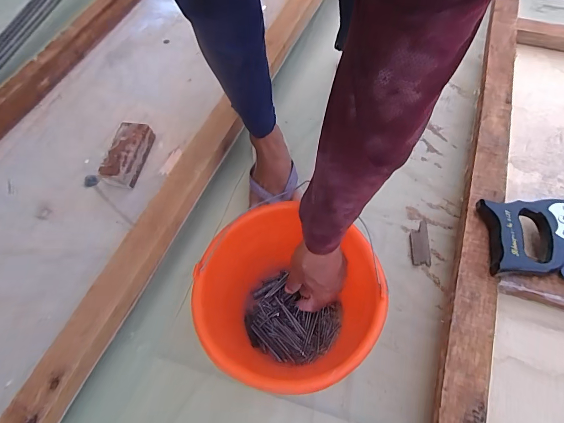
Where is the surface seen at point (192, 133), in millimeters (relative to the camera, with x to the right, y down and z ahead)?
(-183, -163, 731)

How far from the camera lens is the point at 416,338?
53.8cm

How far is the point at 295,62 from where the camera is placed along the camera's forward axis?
891mm

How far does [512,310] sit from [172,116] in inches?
28.19

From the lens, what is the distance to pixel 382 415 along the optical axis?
49.2 centimetres

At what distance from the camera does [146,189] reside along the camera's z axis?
2.181 ft

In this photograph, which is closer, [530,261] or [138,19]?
[530,261]

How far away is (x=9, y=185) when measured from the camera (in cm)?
69.5

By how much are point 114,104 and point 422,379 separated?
798mm

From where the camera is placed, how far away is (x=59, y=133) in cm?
74.8

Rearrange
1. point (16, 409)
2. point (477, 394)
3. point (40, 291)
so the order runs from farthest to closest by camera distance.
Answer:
point (40, 291), point (16, 409), point (477, 394)

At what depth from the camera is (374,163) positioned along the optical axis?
288mm

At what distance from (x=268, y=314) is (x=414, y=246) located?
11.22 inches

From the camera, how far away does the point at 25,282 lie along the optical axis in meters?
0.606

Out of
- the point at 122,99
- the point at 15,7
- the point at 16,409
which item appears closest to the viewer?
the point at 16,409

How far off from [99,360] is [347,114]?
528 mm

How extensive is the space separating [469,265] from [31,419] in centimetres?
62.8

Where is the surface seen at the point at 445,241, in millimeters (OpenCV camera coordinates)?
(301, 54, 617)

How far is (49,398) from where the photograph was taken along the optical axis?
491mm

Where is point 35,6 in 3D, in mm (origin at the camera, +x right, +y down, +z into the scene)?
(-682, -572, 1004)

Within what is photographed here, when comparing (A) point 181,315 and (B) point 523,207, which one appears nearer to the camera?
(B) point 523,207

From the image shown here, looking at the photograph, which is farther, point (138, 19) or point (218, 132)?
point (138, 19)

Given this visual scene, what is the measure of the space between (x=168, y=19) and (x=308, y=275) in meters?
0.794
